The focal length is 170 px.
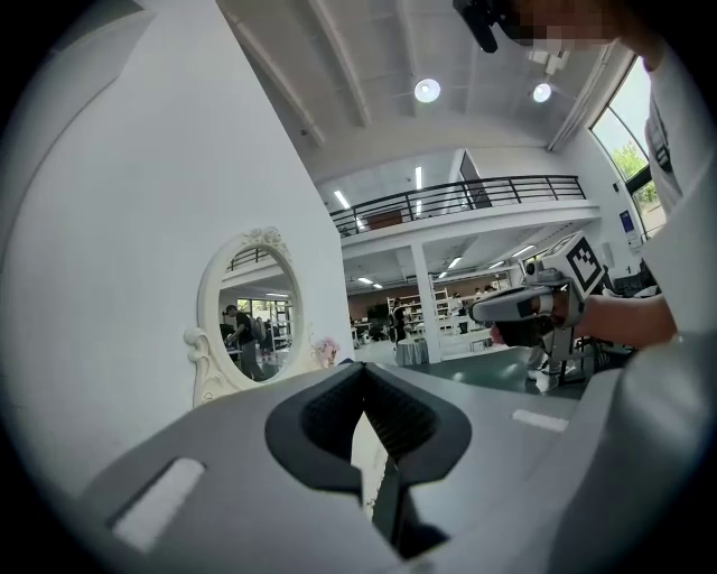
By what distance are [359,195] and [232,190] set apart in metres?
4.961

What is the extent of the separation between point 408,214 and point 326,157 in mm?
2616

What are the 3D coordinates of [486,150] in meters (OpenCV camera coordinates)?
(3.416, -3.670, 3.227)

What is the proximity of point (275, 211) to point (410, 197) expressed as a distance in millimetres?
3555

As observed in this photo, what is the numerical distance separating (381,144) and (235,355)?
4.924 m

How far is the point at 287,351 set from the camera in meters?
0.754

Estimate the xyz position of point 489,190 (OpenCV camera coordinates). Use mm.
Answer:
(2998, -2243, 3099)

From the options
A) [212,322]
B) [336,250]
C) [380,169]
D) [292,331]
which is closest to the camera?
[212,322]

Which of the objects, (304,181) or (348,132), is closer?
(304,181)

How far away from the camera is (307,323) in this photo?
0.875 meters

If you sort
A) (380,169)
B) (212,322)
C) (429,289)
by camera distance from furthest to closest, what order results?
(380,169)
(429,289)
(212,322)

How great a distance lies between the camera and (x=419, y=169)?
4056 millimetres

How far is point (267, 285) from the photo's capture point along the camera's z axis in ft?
2.331

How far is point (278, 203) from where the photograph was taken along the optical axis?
788 mm

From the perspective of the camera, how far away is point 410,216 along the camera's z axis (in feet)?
11.255

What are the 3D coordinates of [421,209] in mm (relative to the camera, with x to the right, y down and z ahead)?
(1361, -1716, 3487)

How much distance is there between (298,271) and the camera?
0.880 metres

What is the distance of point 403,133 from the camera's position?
10.932 feet

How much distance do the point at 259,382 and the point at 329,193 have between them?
517.8 cm

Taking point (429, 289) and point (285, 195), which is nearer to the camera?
point (285, 195)

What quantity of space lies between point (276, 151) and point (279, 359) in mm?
1163

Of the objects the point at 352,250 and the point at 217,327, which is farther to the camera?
the point at 352,250

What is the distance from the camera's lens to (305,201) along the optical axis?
1.101 meters
